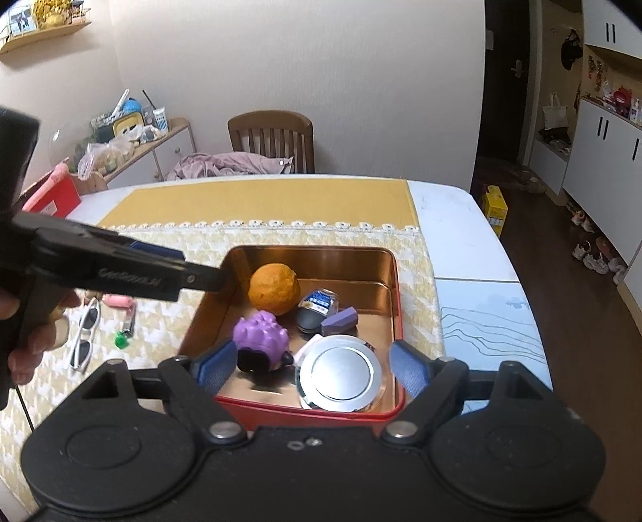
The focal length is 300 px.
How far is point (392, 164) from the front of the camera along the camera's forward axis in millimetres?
1216

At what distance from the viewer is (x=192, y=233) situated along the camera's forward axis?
482 millimetres

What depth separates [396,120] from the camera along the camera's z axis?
1.083 meters

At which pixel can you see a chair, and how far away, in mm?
(273, 139), 1166 mm

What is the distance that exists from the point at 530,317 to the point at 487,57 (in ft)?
9.194

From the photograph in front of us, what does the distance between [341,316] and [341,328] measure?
1.2cm

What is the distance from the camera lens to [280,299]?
11.54 inches

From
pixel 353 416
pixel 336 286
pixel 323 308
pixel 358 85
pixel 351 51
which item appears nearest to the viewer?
pixel 353 416

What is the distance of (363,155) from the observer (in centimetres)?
121.0

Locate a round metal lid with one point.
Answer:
[340, 374]

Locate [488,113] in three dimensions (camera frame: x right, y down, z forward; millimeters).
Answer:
(1633, -1513, 2162)

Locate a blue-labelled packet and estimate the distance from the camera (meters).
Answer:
(320, 302), 0.313 meters

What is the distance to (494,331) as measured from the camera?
292 mm

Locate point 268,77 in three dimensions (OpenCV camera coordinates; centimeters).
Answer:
(-19.4, -81.0, 102.6)

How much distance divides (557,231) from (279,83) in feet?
6.667

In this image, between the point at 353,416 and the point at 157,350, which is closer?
the point at 353,416

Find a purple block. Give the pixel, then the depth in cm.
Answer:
(339,321), 28.8 cm

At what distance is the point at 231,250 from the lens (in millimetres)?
330

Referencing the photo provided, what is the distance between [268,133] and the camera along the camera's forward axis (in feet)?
3.806

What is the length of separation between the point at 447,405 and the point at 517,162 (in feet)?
10.742

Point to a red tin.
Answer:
(309, 406)

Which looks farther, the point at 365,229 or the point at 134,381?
the point at 365,229
